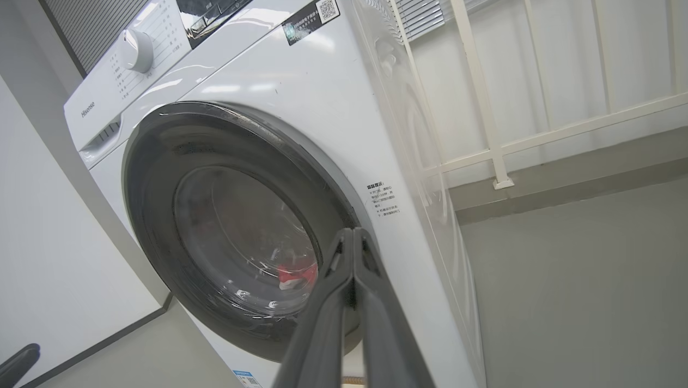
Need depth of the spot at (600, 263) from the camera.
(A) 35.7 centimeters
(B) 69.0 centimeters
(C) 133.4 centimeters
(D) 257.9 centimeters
(B)
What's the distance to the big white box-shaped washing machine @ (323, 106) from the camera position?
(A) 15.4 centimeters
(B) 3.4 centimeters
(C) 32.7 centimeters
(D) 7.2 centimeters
(C)
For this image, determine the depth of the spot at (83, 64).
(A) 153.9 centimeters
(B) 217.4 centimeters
(A)
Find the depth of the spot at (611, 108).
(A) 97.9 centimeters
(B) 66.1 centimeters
(A)
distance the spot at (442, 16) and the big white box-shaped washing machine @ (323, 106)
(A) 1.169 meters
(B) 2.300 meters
(A)
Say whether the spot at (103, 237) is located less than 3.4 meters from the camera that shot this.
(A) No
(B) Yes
(B)
